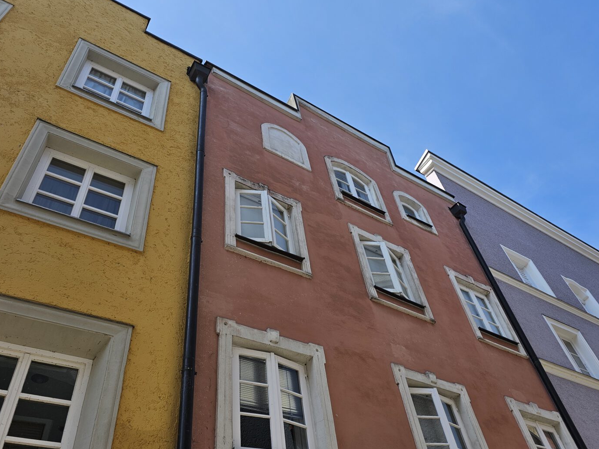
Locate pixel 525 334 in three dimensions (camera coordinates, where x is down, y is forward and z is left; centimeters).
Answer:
(275, 1236, -564)

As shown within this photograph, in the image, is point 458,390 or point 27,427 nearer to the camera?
point 27,427

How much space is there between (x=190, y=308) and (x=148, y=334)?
63 cm

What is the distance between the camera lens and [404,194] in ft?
47.8

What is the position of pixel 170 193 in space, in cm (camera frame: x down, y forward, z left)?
(-50, 808, 201)

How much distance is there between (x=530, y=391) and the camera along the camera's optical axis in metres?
10.3

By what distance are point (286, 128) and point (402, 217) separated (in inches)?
150

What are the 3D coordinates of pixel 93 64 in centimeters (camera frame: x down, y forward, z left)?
(-321, 1034, 410)

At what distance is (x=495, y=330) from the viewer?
11819 mm

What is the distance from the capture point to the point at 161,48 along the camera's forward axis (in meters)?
11.9

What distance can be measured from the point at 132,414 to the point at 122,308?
1325 mm

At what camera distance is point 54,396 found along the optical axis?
17.3 feet

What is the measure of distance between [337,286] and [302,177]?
3.23 m

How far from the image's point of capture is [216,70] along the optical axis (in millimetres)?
12626

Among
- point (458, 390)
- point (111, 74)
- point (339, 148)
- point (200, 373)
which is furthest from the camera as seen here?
point (339, 148)

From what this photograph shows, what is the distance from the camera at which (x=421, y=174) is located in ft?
60.9

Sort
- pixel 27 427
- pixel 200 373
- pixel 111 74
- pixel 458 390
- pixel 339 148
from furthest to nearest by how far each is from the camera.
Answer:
pixel 339 148 > pixel 111 74 > pixel 458 390 > pixel 200 373 > pixel 27 427

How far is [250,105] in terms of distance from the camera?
1248 cm

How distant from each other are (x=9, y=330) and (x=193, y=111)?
6.10 meters

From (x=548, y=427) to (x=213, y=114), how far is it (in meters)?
9.45

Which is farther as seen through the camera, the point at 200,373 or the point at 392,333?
the point at 392,333

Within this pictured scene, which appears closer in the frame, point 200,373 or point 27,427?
point 27,427

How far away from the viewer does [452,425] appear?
8.24 metres
